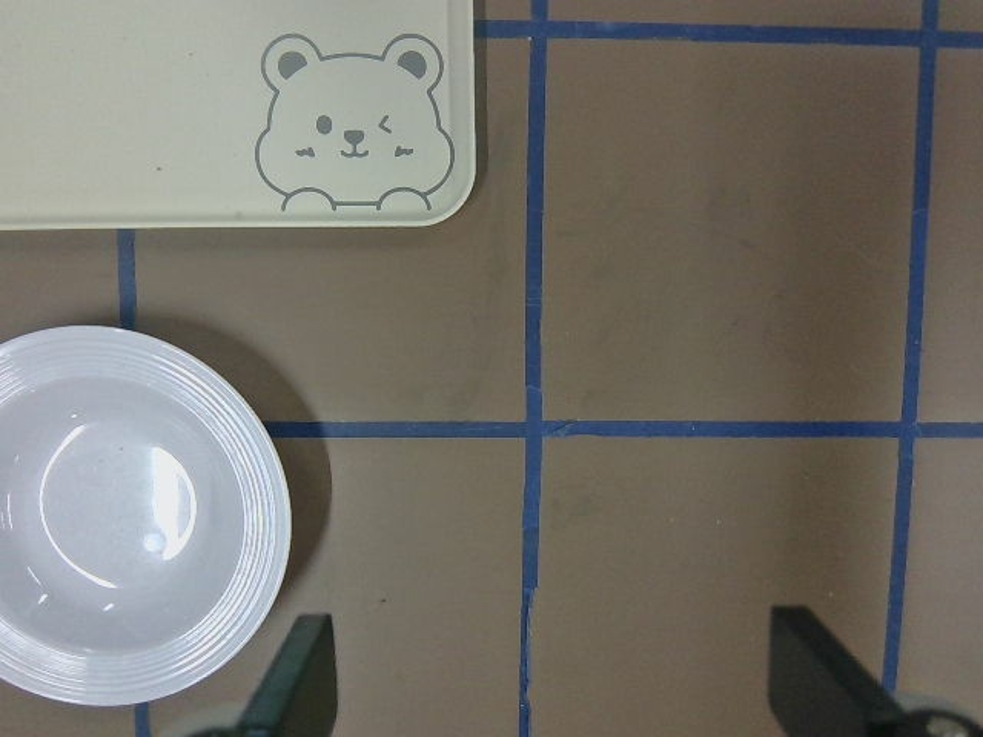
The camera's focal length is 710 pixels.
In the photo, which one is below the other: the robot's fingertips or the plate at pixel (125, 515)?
The robot's fingertips.

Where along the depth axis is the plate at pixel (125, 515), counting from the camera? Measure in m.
Approximately 0.433 metres.

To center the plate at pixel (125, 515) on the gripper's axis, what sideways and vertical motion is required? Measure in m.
Left by 0.237 metres, down by 0.061 metres.

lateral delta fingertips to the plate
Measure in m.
Left by 0.237 metres.

